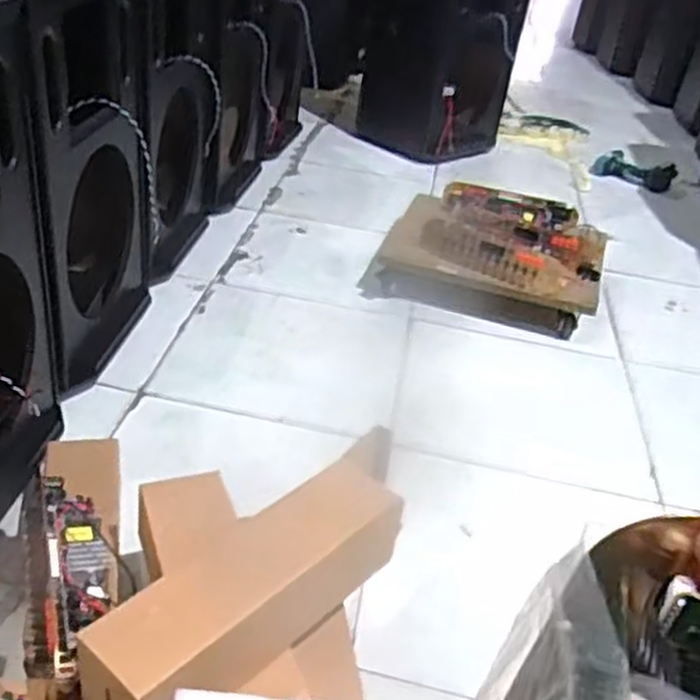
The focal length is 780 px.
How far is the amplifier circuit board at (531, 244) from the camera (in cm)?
159.2
